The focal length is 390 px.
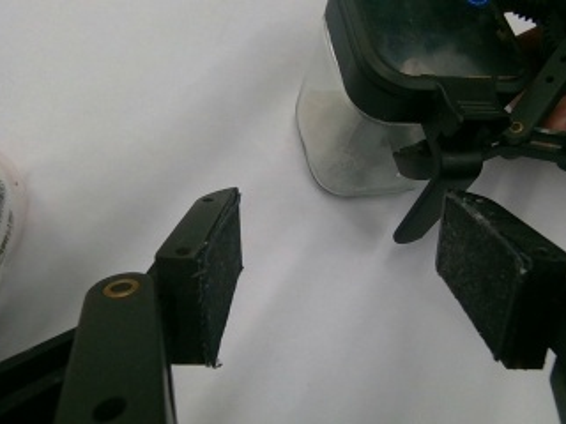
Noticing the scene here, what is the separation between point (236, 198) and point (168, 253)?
0.032m

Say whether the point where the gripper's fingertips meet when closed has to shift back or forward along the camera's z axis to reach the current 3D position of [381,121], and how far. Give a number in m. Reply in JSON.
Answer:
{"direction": "forward", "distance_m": 0.042}

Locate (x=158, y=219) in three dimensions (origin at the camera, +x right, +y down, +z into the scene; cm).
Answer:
(-5.9, 0.4, 18.7)

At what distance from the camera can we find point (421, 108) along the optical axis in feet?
0.470

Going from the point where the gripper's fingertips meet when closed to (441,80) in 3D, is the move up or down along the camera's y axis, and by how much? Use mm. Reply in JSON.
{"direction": "up", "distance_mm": 51}

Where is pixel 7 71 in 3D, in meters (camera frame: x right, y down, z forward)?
(-0.145, -0.074, 0.209)

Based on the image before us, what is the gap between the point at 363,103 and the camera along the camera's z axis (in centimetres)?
14.7

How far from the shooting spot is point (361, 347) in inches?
6.92

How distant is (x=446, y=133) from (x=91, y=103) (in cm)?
17.9

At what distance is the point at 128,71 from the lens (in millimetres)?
222

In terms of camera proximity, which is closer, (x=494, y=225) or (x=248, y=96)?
(x=494, y=225)

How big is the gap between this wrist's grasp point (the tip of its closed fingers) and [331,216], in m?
0.092

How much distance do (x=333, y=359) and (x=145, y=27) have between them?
0.220 metres

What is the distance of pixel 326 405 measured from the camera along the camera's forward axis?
162mm

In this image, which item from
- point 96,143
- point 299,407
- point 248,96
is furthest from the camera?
point 248,96

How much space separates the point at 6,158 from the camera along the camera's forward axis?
0.176 metres

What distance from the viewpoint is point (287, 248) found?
19.1 cm

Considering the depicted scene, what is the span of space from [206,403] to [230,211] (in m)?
0.100

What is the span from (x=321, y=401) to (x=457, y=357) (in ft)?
0.235

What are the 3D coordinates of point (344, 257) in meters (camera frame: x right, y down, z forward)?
(0.031, 0.023, 0.194)

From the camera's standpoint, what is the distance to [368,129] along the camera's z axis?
0.167 meters

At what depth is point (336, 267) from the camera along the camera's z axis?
191 millimetres

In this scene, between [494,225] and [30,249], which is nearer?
[494,225]

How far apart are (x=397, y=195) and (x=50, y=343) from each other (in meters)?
0.185

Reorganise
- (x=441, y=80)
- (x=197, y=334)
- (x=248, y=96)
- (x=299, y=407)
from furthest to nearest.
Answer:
(x=248, y=96) → (x=299, y=407) → (x=441, y=80) → (x=197, y=334)

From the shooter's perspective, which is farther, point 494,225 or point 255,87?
point 255,87

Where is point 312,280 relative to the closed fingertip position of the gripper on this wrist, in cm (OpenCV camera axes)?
(-0.1, 3.1, 7.5)
